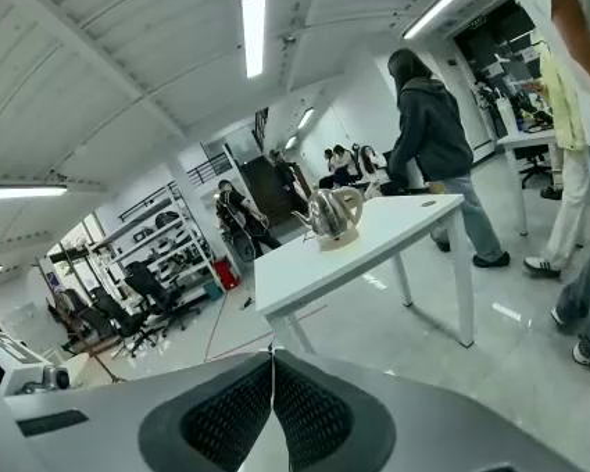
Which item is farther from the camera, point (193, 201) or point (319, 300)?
point (193, 201)

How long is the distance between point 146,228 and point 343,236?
361.1cm

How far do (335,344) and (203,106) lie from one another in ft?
12.36

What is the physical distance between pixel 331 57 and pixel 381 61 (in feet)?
2.85

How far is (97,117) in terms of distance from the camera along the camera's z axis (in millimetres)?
1668

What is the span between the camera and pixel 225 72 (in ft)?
7.98

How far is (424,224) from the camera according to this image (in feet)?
2.10

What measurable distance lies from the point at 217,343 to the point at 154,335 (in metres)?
1.81

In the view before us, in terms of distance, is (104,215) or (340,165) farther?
(104,215)

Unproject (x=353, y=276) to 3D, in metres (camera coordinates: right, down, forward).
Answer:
(0.183, 0.126, 0.639)

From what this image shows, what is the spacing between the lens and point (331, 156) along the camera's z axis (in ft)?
14.88

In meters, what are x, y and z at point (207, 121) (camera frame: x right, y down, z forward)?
(-1.533, -2.088, 3.337)

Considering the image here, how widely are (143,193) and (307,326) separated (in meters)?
6.15

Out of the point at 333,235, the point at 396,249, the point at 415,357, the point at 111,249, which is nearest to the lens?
the point at 396,249

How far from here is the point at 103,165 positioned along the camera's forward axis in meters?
2.62

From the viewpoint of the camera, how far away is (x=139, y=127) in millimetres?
2417

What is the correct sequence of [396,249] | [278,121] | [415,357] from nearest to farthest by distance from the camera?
1. [396,249]
2. [415,357]
3. [278,121]

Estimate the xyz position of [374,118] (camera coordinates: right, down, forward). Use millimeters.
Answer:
(1526, -2226, 3645)

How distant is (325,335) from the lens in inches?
57.03

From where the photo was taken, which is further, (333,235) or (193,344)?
(193,344)

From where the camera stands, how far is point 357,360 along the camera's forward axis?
3.652 ft

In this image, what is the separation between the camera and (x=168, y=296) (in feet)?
8.36

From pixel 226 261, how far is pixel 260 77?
3.23 metres
